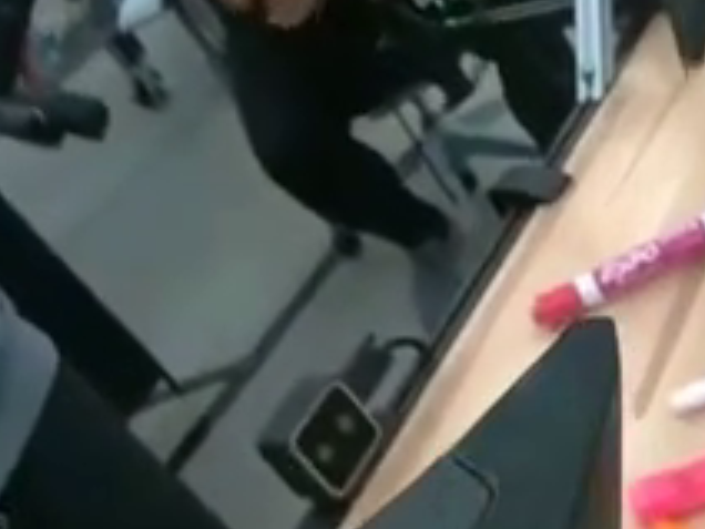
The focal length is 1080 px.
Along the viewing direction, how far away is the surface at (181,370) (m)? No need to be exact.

Roughly 2.5 metres.

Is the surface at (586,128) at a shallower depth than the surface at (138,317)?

yes

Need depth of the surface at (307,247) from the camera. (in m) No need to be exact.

Depth: 2.6 metres.

